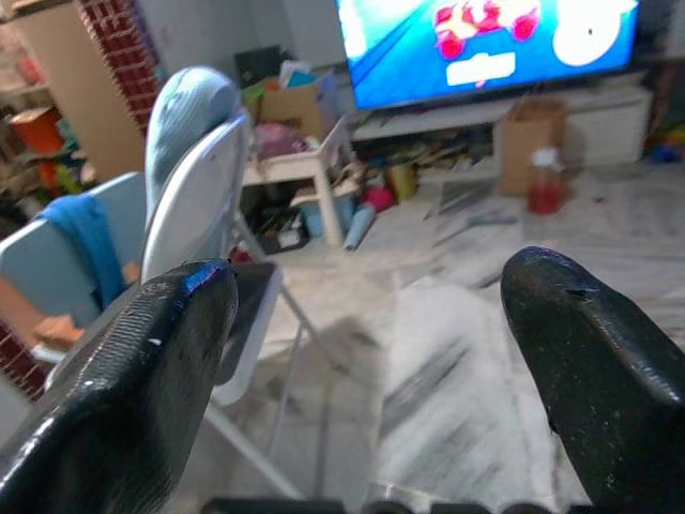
Question: Along the viewing direction, how far away is point [297, 438]?
Answer: 102.2cm

Question: How far off is point [106, 301] from whoever took this picture?
Answer: 93.6cm

Question: Can you tell how far point [496, 367] is from the camera?
Answer: 106.6cm

